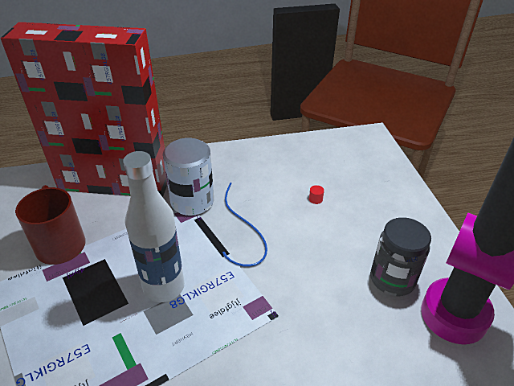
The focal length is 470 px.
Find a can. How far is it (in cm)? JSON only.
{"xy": [189, 175], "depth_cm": 71.9}
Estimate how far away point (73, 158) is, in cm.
77.2
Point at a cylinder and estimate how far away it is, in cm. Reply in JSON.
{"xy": [316, 195], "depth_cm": 79.2}
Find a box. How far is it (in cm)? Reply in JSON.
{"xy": [88, 101], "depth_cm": 69.2}
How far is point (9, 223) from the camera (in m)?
0.768
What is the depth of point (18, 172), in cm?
86.3
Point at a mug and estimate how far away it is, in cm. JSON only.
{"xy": [55, 232], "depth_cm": 66.7}
